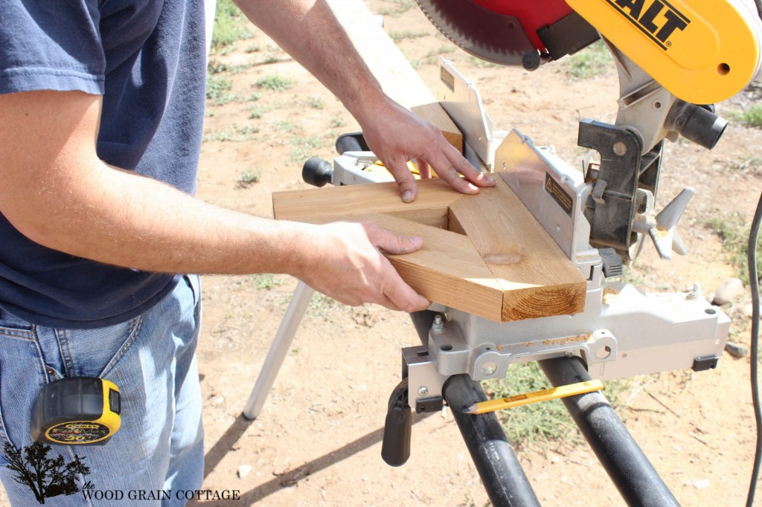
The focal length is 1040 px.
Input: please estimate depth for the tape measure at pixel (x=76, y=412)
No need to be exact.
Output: About 110cm from the camera.
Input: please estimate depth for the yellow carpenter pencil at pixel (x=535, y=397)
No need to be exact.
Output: About 107cm from the camera.
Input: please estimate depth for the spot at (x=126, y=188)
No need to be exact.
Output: About 99cm from the camera.
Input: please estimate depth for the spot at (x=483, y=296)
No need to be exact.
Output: About 105cm from the camera.
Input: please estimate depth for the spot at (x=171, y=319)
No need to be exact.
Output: About 125cm from the camera.
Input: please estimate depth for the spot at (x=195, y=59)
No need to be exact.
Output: About 118cm from the camera.
